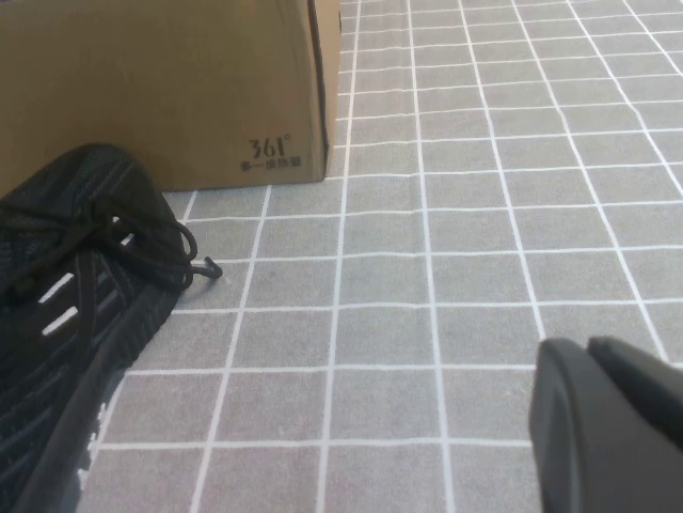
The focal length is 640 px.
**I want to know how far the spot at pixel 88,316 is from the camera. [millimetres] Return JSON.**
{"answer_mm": 282}

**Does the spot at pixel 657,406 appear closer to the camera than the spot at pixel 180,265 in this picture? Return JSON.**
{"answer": true}

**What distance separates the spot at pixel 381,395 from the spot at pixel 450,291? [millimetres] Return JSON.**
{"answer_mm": 74}

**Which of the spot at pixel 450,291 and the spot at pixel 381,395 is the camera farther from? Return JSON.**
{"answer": "spot at pixel 450,291"}

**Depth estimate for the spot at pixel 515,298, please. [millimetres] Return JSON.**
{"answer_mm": 317}

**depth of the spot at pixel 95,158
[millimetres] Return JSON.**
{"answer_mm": 344}

